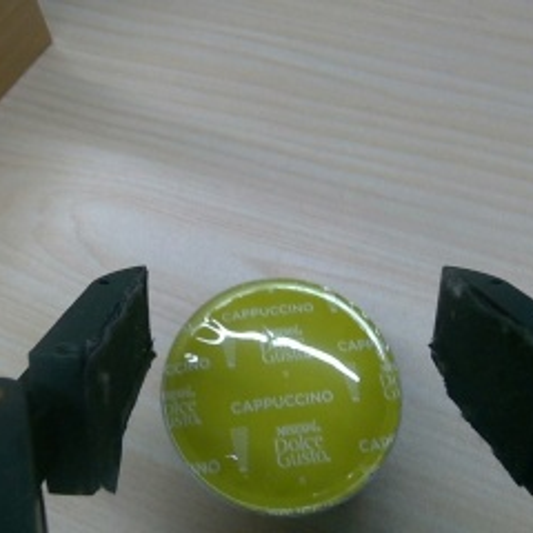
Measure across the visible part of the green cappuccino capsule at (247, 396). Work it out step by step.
True size ≈ 5.3 cm
Endpoints: (161, 396), (400, 396)
Size in the image = 400 − 161 = 239 px
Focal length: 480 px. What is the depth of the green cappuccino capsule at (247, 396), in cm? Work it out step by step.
Depth = focal length × true size / size in the image = 480 × 5.3 / 239 = 10.6 cm
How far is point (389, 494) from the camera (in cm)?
12.7
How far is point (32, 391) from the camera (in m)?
0.068
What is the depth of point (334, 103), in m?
0.204
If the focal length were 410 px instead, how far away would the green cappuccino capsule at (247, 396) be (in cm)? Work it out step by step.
Depth = focal length × true size / size in the image = 410 × 5.3 / 239 = 9.1 cm
